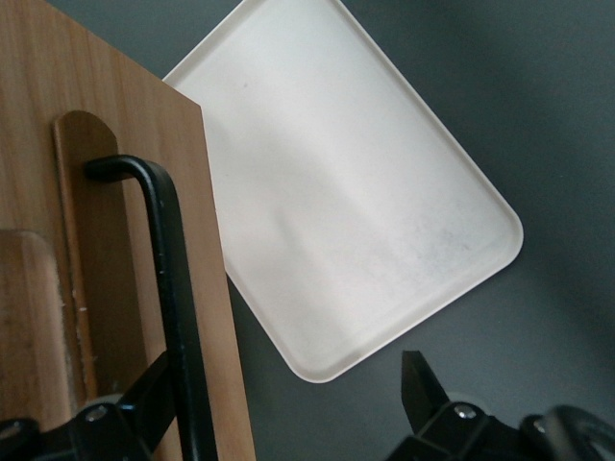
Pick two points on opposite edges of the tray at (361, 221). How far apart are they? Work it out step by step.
Actual span ≈ 38.2 cm
Edge pixels: (223, 22), (422, 320)
Span in pixels = √((422 − 223)² + (320 − 22)²) = 358 px
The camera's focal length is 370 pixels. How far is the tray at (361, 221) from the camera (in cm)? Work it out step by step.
Distance = focal length × actual span ÷ span in pixels = 370 × 38.2 ÷ 358 = 39.5 cm
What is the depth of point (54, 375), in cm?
12.3
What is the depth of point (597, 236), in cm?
32.4
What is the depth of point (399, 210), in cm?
36.6
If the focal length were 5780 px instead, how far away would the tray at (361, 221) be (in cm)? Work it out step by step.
Distance = focal length × actual span ÷ span in pixels = 5780 × 38.2 ÷ 358 = 616.7 cm
